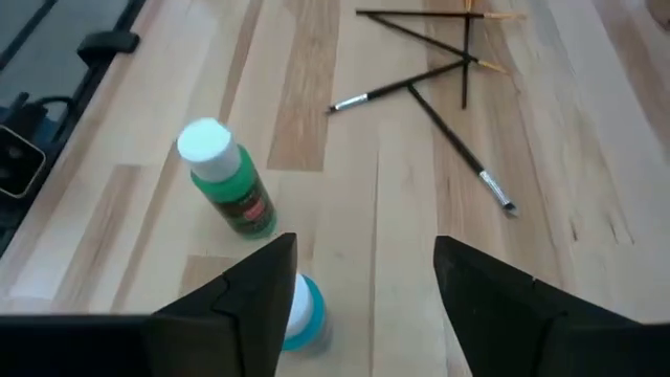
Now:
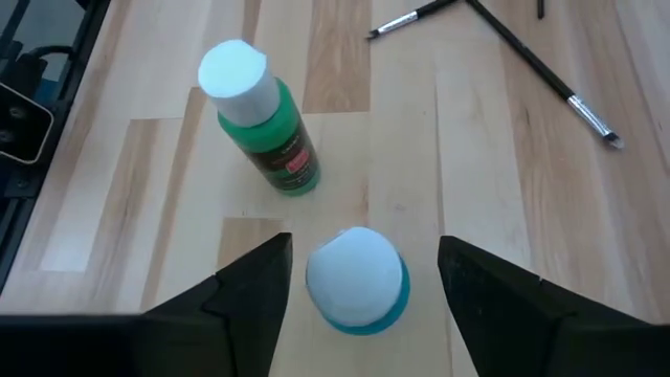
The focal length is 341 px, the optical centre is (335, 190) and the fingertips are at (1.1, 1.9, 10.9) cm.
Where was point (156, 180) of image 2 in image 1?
[132, 219]
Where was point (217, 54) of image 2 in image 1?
[193, 129]
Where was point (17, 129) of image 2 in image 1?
[12, 167]
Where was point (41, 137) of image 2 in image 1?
[31, 174]
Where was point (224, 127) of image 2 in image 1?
[194, 181]
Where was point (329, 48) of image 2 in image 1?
[294, 118]
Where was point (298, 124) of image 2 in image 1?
[256, 181]
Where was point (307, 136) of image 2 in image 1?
[264, 191]
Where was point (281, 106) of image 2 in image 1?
[241, 168]
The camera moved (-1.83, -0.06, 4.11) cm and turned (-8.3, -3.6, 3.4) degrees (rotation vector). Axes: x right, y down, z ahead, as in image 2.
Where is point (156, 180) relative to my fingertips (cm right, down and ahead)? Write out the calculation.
In image 1: (132, 219)
Lens distortion: small
Without the rotation = (132, 219) rotated by (8.3, 3.6, -3.4) degrees = (161, 180)
Parallax in x = 161 - 156 = 5 px, too small to triangulate
Depth ≈ 23.2 cm
Right of the camera = (x - centre x) × depth / focal length = (156 - 335) × 23.2 / 341 = -12.2 cm
Down from the camera = (y - centre y) × depth / focal length = (180 - 190) × 23.2 / 341 = -0.7 cm
Offset = (right, down, depth) - fingertips = (-12.2, -0.7, 23.2) - (1.1, 1.9, 10.9) = (-13.3, -2.6, 12.3) cm
If I closed now, would that point be between the fingertips? no
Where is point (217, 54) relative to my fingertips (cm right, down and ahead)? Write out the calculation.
In image 1: (193, 129)
Lens distortion: small
Without the rotation = (193, 129) rotated by (8.3, 3.6, -3.4) degrees = (208, 87)
Parallax in y = 87 - 54 = 33 px
Pixels from centre = 87 - 190 = -103 px
Depth = (focal length × move down - pixels from centre × move ahead) / parallax = (341 × (-0.06) - (-103) × 4.11) / 33 = (-20.46 - (-423.33)) / 33 = 402.87 / 33 = 12.2 cm
Right of the camera = (x - centre x) × depth / focal length = (217 - 335) × 12.2 / 341 = -4.2 cm
Down from the camera = (y - centre y) × depth / focal length = (54 - 190) × 12.2 / 341 = -4.9 cm
Offset = (right, down, depth) - fingertips = (-4.2, -4.9, 12.2) - (1.1, 1.9, 10.9) = (-5.3, -6.8, 1.3) cm
If I closed now, would that point be between the fingertips? no
